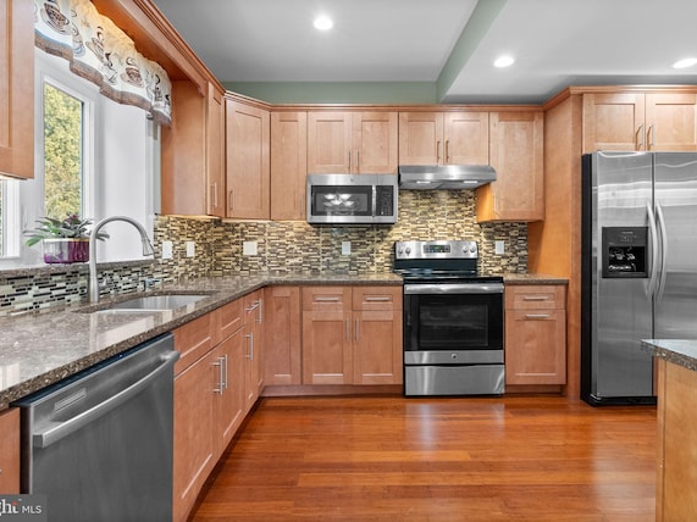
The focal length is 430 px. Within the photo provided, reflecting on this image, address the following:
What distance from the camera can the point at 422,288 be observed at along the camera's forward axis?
10.5 ft

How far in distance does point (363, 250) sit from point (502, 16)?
2.07 meters

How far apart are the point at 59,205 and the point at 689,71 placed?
399 cm

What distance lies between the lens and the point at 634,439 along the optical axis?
2505 mm

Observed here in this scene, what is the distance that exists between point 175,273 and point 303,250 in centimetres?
113

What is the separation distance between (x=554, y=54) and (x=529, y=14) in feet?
1.97

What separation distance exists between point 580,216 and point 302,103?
2.41 m

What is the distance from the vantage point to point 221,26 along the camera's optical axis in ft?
9.32

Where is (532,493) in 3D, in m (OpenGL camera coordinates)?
(0.84, -1.05, -1.96)

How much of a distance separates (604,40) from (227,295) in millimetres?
2580

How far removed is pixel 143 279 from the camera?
8.52 ft

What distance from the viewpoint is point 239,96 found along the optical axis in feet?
10.9

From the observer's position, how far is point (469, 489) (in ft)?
6.54

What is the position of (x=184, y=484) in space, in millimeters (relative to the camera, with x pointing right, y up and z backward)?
(-613, -839, -1633)

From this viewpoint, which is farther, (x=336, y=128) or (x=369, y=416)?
(x=336, y=128)

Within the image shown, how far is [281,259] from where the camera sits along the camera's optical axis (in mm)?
3820

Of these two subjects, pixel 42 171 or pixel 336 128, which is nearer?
pixel 42 171

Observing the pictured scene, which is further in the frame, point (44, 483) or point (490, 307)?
point (490, 307)

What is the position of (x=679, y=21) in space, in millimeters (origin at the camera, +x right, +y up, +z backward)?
(1766, 1280, -2301)

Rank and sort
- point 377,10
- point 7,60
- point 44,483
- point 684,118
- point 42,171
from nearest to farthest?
point 44,483, point 7,60, point 42,171, point 377,10, point 684,118

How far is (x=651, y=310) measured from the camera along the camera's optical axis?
2.97 metres

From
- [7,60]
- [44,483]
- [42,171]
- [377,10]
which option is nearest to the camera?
[44,483]

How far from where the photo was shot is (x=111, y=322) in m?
1.47
